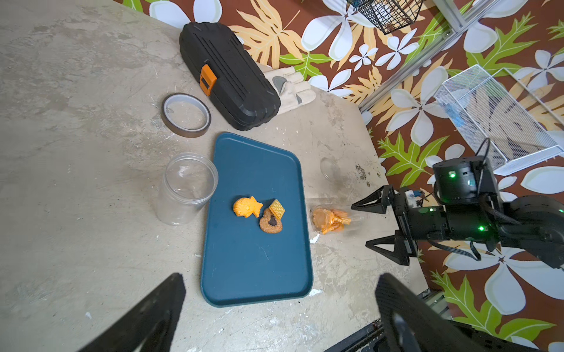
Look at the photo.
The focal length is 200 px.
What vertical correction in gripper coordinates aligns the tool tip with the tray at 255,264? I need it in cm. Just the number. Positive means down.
+21.3

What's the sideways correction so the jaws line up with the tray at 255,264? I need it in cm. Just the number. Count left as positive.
+4.5

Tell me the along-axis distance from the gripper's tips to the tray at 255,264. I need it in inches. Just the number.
7.4

